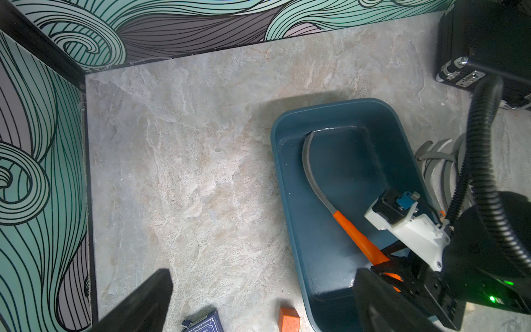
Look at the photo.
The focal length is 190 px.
How far should you strafe to line up with the orange-handled sickle located at (x=369, y=249)? Right by 17.6 centimetres
Robot self-check: advance 22 centimetres in gripper direction; still short of the orange-handled sickle located at (x=369, y=249)? No
